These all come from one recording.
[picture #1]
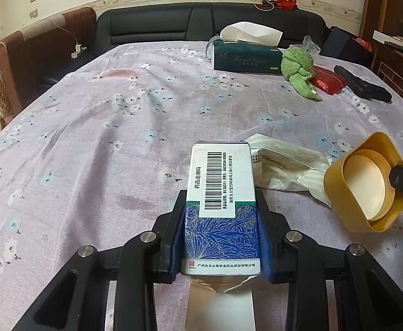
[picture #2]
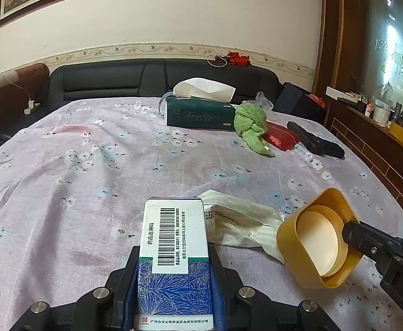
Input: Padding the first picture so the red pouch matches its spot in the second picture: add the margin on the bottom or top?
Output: top
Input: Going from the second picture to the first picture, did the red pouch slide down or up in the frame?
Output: up
